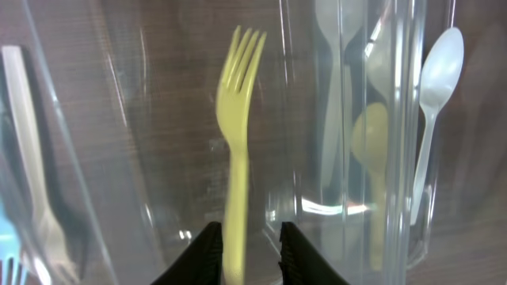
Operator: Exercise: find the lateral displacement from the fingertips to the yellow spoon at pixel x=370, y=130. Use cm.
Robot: 9.5 cm to the right
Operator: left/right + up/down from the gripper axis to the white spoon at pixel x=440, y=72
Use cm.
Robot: 14.7 cm to the right, 3.4 cm up
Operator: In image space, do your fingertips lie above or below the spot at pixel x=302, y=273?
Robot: above
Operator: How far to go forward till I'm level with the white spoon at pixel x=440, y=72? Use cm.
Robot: 13.2 cm
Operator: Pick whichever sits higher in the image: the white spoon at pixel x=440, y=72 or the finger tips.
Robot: the white spoon at pixel x=440, y=72
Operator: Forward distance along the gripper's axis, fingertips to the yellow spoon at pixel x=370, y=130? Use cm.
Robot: 12.1 cm
